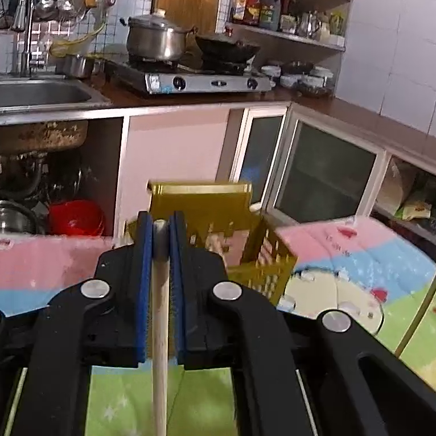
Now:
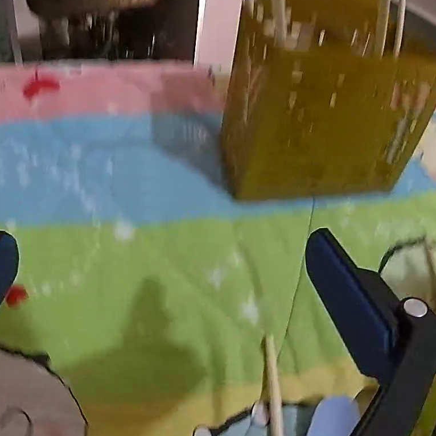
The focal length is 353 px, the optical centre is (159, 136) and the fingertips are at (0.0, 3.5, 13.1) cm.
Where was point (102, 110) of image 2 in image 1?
[26, 283]
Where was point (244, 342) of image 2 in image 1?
out of view
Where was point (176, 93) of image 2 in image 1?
[83, 267]
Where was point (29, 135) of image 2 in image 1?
out of view
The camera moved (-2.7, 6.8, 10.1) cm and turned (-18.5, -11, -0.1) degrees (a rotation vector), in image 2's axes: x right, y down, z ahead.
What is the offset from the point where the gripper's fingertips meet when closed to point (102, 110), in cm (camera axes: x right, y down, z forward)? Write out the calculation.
In image 1: (26, 283)
Lens distortion: too large to triangulate
Estimated depth: about 32.0 cm
Right of the camera = (x - centre x) * depth / focal length = (102 - 159) * 32.0 / 353 = -5.2 cm
Down from the camera = (y - centre y) * depth / focal length = (110 - 136) * 32.0 / 353 = -2.4 cm
Offset = (right, down, depth) - fingertips = (-5.2, -2.4, 32.0) - (0.0, 3.5, 13.1) = (-5.2, -5.9, 18.9) cm
Between the fingers? no
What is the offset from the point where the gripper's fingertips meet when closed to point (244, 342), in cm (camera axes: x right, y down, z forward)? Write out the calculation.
In image 1: out of view, so can't triangulate
Estimated depth: about 16.9 cm
Right of the camera: about 4.8 cm
Down from the camera: about 11.5 cm
Offset = (right, down, depth) - fingertips = (4.8, 11.5, 16.9) - (0.0, 3.5, 13.1) = (4.8, 8.0, 3.8) cm
Between the fingers? no
